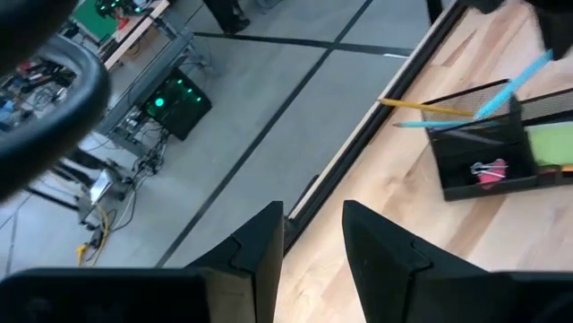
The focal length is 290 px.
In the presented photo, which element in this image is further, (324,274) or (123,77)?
(123,77)

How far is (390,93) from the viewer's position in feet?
1.811

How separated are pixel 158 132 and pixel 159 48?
77.9cm

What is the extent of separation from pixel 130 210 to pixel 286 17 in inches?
94.54

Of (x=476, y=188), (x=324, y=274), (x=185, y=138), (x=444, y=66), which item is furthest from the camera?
(x=185, y=138)

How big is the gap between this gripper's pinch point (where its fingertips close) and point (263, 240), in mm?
40

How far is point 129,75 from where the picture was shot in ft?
8.132

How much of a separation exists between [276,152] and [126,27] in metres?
1.786

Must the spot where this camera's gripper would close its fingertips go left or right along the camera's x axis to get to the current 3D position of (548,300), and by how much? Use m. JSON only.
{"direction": "right", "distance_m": 0.022}

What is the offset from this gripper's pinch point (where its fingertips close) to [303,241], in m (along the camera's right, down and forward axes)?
(0.015, 0.113, 0.388)

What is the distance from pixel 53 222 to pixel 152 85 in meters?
2.042

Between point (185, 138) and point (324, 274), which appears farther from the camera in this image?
point (185, 138)

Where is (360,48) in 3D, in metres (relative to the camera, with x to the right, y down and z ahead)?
(0.522, -0.847, 2.103)

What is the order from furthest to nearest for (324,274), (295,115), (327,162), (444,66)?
(295,115) > (327,162) > (444,66) > (324,274)

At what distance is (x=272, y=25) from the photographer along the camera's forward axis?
9.950ft

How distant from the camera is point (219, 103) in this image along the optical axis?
8.946 feet

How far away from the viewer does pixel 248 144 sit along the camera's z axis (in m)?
2.171

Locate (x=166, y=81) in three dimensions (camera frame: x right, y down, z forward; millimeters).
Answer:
(-1047, -715, 2483)

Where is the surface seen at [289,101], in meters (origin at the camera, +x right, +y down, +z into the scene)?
(0.007, -0.473, 2.197)

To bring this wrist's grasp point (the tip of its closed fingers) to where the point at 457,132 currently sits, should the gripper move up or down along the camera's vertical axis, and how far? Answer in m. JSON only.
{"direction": "up", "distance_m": 0.060}

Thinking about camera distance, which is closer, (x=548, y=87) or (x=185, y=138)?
(x=548, y=87)

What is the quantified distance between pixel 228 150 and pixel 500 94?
81.04 inches

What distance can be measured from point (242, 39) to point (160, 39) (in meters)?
0.953

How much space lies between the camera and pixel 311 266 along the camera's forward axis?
0.467 metres

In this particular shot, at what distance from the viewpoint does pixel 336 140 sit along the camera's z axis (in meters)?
1.749

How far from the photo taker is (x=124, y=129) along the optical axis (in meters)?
2.713

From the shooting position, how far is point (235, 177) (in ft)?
6.757
